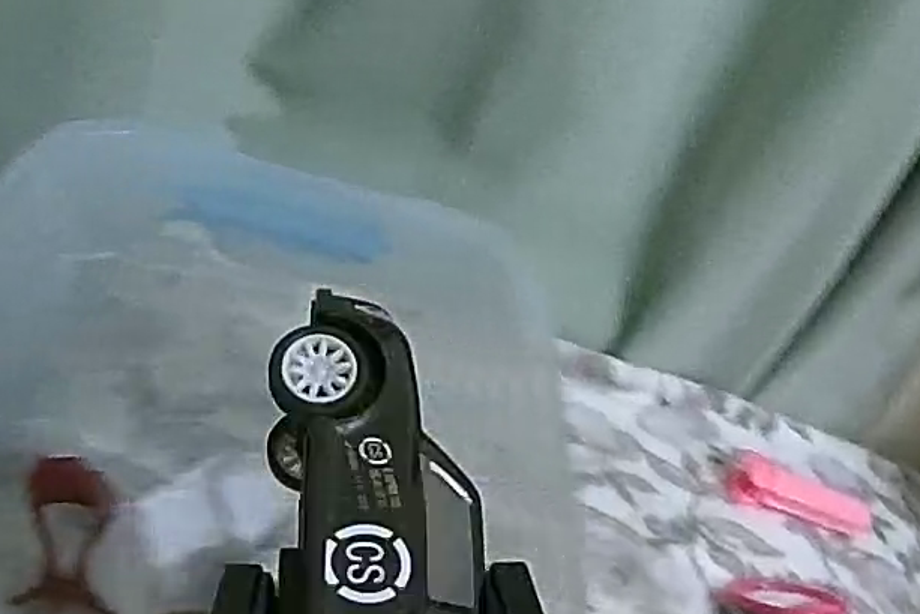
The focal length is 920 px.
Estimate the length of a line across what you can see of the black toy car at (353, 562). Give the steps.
Physical size ≈ 2.6 cm
Edges: (278, 560), (483, 567)
Size in pixels = sqrt((483 - 278)^2 + (567 - 560)^2) = 205 px
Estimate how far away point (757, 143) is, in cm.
51.5
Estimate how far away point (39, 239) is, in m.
0.35
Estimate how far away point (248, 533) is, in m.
0.28
